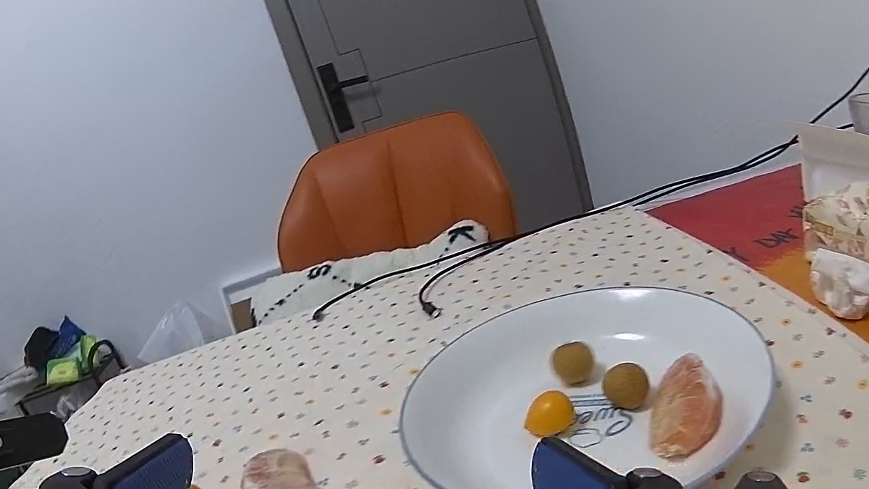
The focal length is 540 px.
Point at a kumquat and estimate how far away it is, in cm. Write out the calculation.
Position in the image: (550, 413)
Endpoints: (531, 434), (568, 397)
Span in the image = √((568 - 531)² + (434 - 397)²) = 52 px
Real span ≈ 2.8 cm
Depth = focal length · real span / span in the image = 540 · 2.8 / 52 = 29.1 cm
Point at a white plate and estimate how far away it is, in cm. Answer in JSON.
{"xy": [458, 390], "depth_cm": 32.1}
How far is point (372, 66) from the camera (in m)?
1.618
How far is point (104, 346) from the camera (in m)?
1.861
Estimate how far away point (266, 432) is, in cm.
39.9
